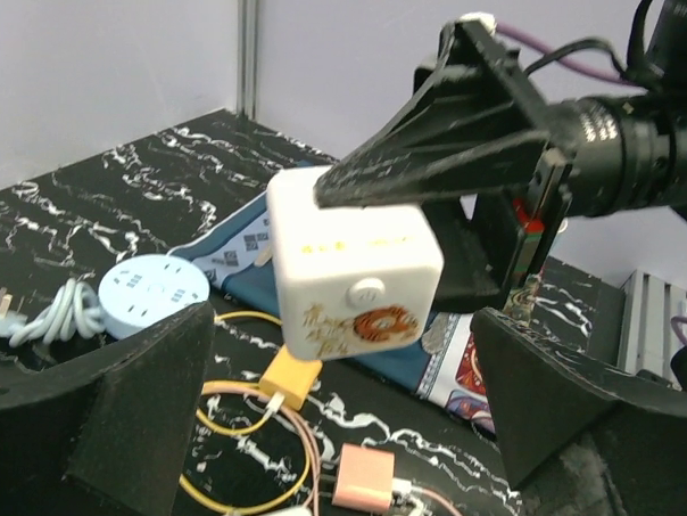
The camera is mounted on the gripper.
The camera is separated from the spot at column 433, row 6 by sixty-two centimetres.
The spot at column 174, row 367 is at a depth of eleven centimetres.
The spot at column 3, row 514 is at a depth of six centimetres.
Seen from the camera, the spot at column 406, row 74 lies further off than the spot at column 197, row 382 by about fifty-five centimetres.
